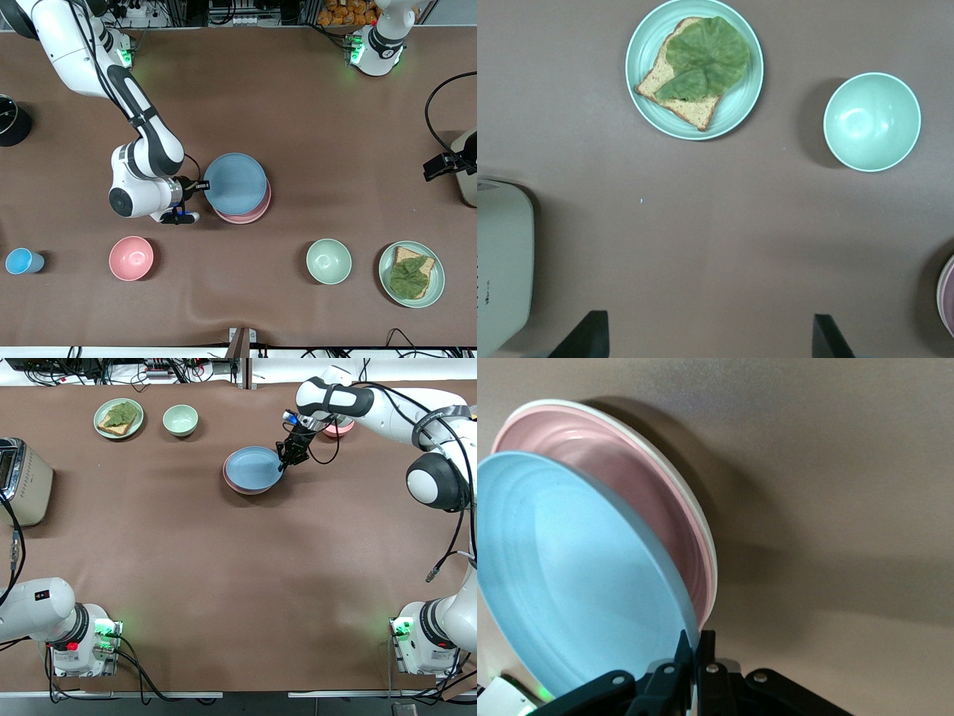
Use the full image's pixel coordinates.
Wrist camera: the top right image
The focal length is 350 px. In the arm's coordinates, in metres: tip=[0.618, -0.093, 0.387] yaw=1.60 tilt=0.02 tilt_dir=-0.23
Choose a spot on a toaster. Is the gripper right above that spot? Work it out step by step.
Toaster: at (488, 260)
Going straight down, the gripper lands at: (728, 215)
Offset right in the image: about -0.305 m
Offset up in the image: about -0.036 m
Image right, in the arm's axes = (cos(yaw), sin(yaw)) = (cos(1.60), sin(1.60)) = (-0.029, 1.000)
Image up, in the arm's axes = (-sin(yaw), cos(yaw)) = (-1.000, -0.029)
Move = offset right * image right + offset up * image up = -0.305 * (-0.029, 1.000) + (-0.036) * (-1.000, -0.029) = (0.045, -0.304) m
Goal = tip + move = (0.618, -0.093) + (0.045, -0.304) = (0.663, -0.397) m
Distance to move = sqrt(0.045^2 + (-0.304)^2) = 0.307 m
Lined up (within 0.02 m)? 0.307 >= 0.02, so no
